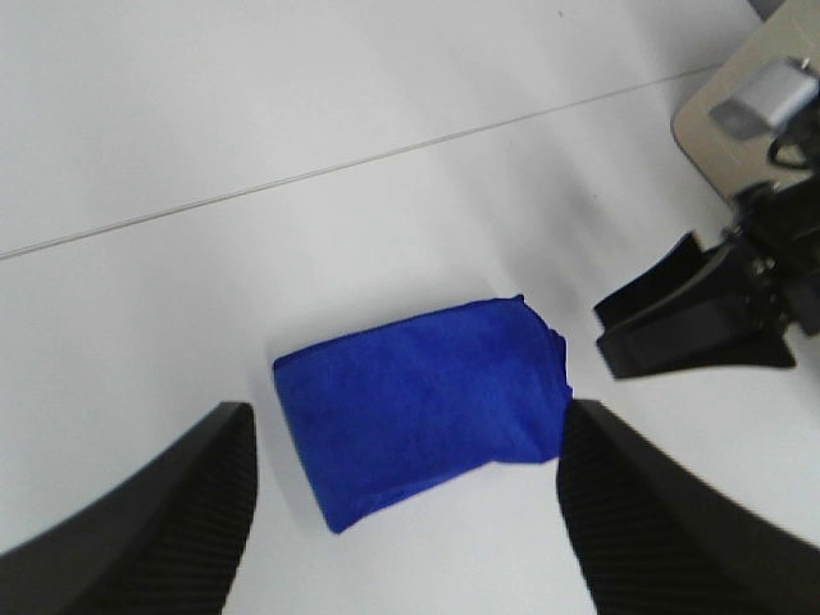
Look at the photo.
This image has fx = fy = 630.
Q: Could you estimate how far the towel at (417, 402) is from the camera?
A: 37.4 cm.
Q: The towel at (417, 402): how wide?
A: 9.8 cm.
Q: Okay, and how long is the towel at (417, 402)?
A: 18.1 cm.
